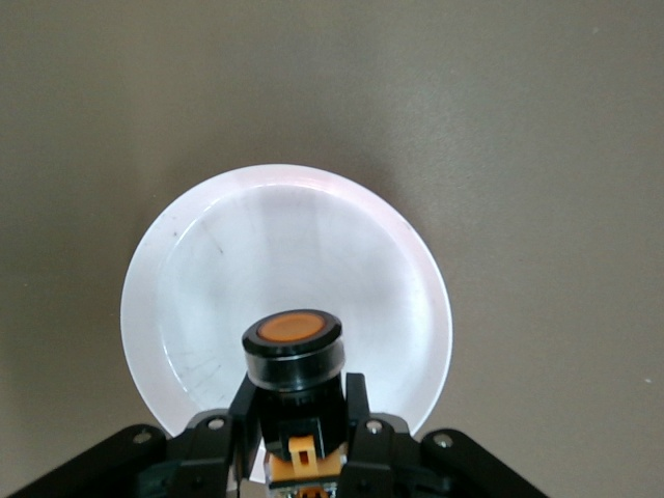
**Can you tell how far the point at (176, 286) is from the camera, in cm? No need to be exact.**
24

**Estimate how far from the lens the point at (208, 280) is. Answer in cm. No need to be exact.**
23

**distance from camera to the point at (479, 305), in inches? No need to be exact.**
9

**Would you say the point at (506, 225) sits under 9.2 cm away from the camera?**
No

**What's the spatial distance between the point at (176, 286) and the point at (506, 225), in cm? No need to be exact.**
19

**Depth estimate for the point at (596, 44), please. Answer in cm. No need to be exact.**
20

